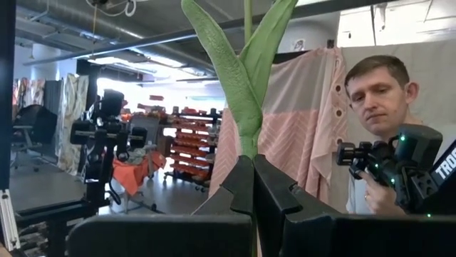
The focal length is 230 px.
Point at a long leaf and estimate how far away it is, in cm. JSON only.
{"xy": [258, 52], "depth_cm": 11.7}
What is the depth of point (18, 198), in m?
2.645
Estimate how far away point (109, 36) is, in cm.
404.9
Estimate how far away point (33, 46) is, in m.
4.851
